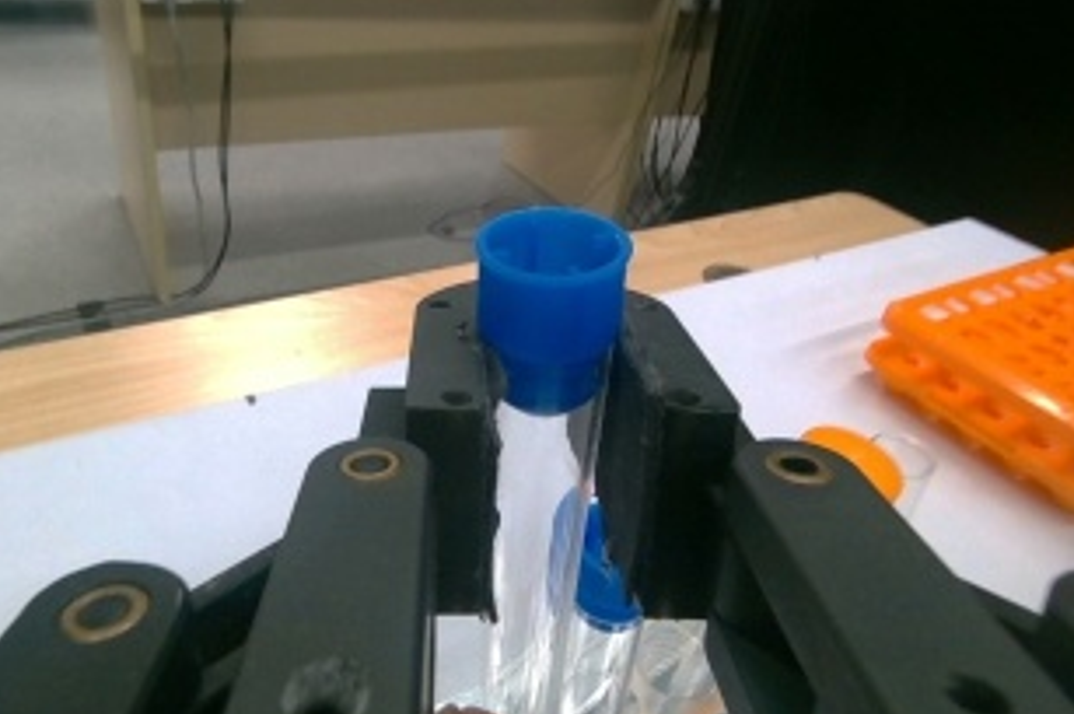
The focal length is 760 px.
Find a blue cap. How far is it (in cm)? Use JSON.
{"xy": [554, 250], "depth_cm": 10.6}
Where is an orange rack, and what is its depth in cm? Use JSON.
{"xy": [1044, 351], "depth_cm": 36.1}
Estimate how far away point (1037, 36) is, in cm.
105.8
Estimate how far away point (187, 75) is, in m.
1.389
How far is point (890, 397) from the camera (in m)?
0.397
